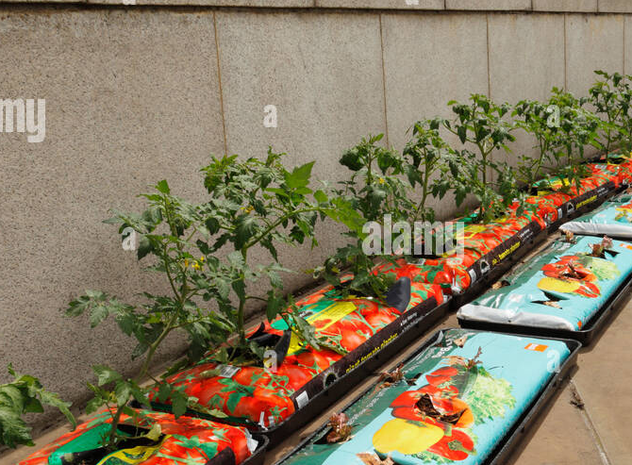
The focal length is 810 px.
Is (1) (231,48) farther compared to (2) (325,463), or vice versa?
(1) (231,48)

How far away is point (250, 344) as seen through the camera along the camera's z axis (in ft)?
12.1

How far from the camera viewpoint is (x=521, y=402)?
10.9 feet

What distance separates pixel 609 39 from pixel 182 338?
6867 millimetres

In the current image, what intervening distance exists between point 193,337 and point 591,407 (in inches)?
71.2

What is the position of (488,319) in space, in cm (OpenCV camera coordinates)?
(93, 47, 430)

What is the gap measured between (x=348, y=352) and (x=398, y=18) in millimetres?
2980

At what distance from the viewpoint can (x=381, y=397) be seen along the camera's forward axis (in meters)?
3.40

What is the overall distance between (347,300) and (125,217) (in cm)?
155

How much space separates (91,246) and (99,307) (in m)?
0.89

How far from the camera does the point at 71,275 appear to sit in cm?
367

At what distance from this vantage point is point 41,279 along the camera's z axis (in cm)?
355

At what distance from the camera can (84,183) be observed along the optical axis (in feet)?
12.2

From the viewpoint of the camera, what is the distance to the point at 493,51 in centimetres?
715

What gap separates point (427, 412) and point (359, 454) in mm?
380

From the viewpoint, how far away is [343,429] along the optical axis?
122 inches

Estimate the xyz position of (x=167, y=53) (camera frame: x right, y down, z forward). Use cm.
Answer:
(-71, -86, 412)

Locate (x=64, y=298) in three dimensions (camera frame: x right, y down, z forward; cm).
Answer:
(-107, 29, 364)

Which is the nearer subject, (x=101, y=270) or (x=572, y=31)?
(x=101, y=270)

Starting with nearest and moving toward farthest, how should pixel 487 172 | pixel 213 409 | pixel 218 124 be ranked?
1. pixel 213 409
2. pixel 218 124
3. pixel 487 172

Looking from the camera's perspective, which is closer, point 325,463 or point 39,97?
point 325,463

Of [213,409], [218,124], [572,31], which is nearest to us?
[213,409]

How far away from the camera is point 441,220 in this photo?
6549 millimetres
